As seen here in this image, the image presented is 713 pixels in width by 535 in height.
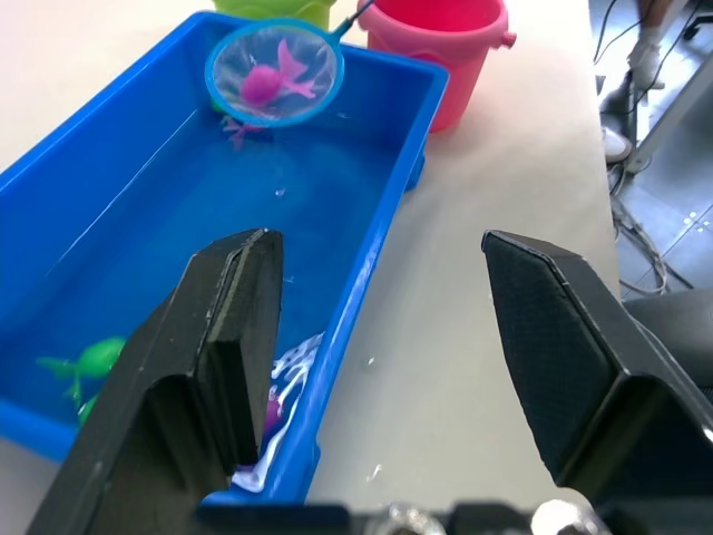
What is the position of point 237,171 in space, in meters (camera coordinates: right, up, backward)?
(-0.085, 0.068, -0.311)

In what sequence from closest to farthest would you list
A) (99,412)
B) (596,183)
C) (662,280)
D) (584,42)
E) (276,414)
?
(99,412) < (276,414) < (596,183) < (584,42) < (662,280)

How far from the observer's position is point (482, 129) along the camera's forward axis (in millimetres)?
391

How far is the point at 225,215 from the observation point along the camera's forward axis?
11.23 inches

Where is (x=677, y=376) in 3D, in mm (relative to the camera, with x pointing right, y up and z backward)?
(41, -14, -56)

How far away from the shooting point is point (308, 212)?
29.1cm

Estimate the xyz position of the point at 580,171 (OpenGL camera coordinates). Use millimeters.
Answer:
(188, 80, -367)

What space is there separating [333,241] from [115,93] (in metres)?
0.157

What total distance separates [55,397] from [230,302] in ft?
0.635

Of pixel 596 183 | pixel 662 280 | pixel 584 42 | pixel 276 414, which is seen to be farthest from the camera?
pixel 662 280

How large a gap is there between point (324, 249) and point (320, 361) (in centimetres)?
11.7

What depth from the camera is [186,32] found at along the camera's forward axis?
293mm

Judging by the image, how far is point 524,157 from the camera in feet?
1.220

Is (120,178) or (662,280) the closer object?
(120,178)

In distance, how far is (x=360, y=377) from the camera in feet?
0.771

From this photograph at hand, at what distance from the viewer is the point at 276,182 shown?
0.306 metres

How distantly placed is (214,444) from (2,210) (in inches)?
8.81

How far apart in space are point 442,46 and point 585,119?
0.195m

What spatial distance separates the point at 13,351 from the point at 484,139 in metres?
0.362

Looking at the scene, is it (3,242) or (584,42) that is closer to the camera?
(3,242)

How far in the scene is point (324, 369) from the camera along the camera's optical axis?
0.542ft

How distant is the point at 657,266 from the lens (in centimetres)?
110.2
